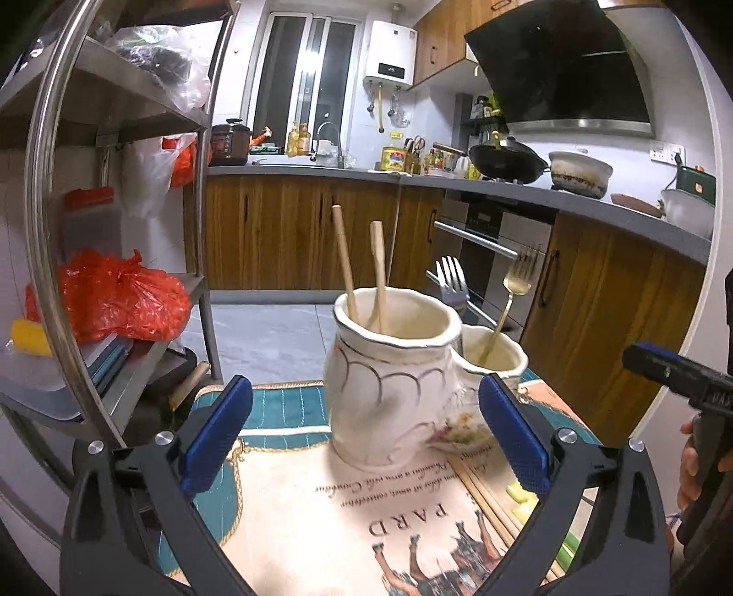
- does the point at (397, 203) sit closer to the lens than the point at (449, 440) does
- no
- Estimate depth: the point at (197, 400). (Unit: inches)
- 9.6 inches
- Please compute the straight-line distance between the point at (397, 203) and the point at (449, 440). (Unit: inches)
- 58.4 inches
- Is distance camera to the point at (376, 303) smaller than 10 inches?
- yes
